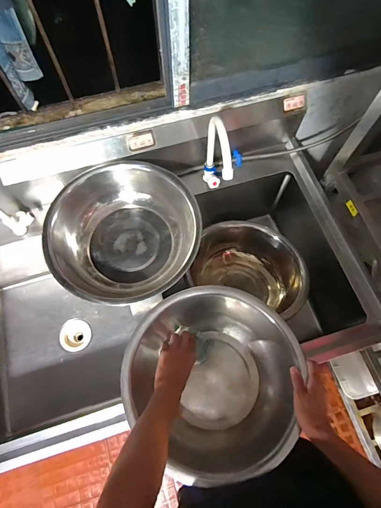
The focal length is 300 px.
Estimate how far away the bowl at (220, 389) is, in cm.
67.2
